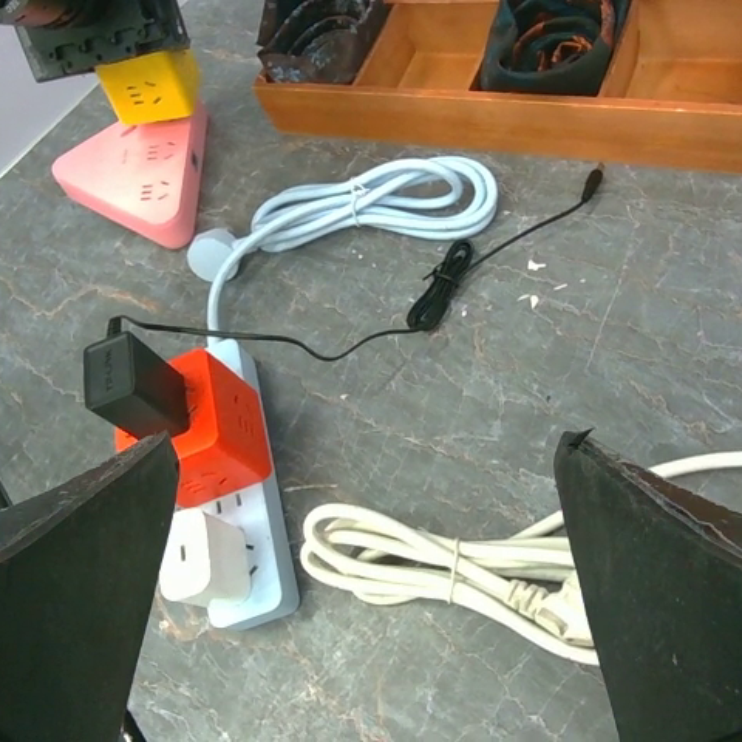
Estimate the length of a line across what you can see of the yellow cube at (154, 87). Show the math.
True size ≈ 7.0 cm
Edge pixels: (107, 94), (199, 81)
Size in the image = √((199 - 107)² + (94 - 81)²) = 93 px
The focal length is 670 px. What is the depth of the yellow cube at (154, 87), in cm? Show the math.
Depth = focal length · true size / size in the image = 670 · 7.0 / 93 = 50.4 cm
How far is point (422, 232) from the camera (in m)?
0.436
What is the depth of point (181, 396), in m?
0.336
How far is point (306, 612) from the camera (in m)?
0.363
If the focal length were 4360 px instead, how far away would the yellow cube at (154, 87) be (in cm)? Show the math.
Depth = focal length · true size / size in the image = 4360 · 7.0 / 93 = 328.2 cm
